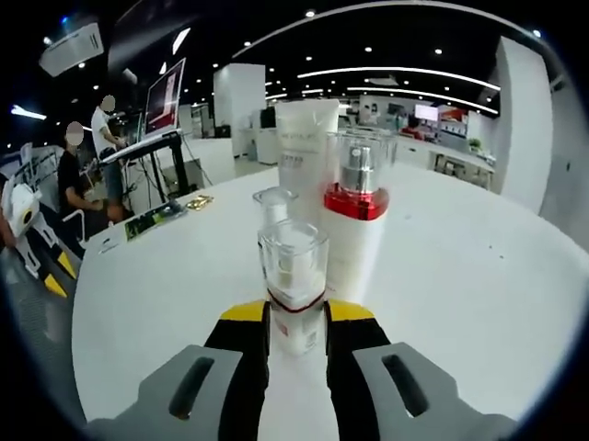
How far off is the surface at (381, 261) from whoever took this picture? Give it in centimetres.
25.0 centimeters.
Give me the range from the camera to the surface at (212, 197). Give it in centimetres.
46.4 centimeters.
Out of the surface at (179, 334) and the surface at (145, 284), which is closer in?
The surface at (179, 334).
What's the as-the-crow-flies distance from the surface at (179, 334) to the surface at (155, 254)? Give it in centimetres.
17.1 centimeters.
Tell me if the surface at (155, 254) is nearer to the camera than 37 centimeters. (yes/no)
Yes.
From the camera's point of view, is the surface at (355, 278) more than 20 centimeters away? (yes/no)
No.
How far is the surface at (266, 209) from me, looking through this camera? Give it in centimetres.
13.8 centimeters.
